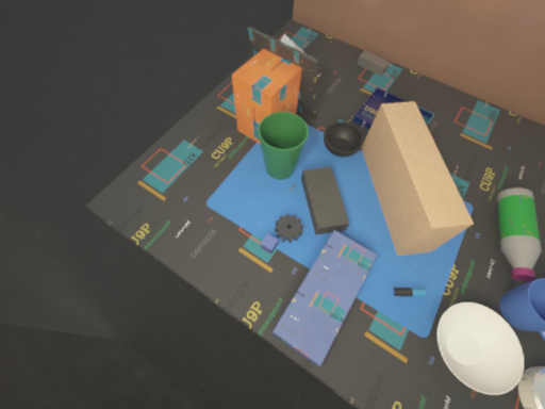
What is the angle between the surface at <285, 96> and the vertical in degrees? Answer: about 0 deg
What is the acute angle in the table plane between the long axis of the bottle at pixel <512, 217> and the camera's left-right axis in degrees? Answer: about 74 deg
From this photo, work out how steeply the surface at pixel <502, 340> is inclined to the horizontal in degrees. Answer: about 52 deg
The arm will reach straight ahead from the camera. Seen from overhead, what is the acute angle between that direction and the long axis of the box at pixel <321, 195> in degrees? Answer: about 13 deg
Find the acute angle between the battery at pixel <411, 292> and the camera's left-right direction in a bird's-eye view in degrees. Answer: about 1 deg
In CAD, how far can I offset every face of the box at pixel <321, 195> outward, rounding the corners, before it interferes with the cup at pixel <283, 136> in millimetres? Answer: about 16 mm
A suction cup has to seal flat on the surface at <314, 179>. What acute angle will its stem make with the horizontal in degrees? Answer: about 90 deg
